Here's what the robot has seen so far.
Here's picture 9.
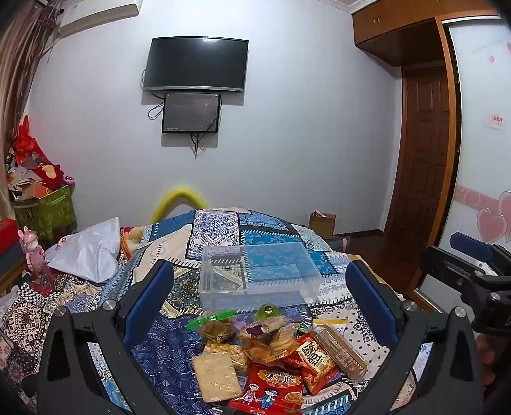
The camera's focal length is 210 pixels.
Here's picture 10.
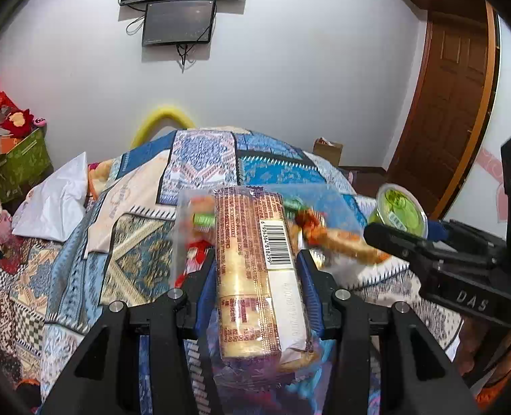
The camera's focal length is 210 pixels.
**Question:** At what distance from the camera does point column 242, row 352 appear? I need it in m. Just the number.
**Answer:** 0.07

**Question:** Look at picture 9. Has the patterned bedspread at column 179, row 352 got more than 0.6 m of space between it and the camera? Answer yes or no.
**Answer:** No

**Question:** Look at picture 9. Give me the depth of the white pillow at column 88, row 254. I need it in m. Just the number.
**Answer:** 0.67

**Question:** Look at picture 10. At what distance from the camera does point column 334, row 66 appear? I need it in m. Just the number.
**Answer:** 1.15

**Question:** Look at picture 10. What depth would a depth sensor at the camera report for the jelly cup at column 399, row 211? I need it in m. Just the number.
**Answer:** 0.13

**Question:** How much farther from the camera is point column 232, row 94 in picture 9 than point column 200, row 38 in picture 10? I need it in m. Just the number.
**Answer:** 0.53

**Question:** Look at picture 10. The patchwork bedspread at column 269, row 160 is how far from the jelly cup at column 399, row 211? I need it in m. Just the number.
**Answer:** 0.41

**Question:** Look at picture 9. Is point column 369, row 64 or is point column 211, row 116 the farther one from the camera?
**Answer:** point column 369, row 64

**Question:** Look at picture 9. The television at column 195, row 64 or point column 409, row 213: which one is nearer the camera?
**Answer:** television at column 195, row 64

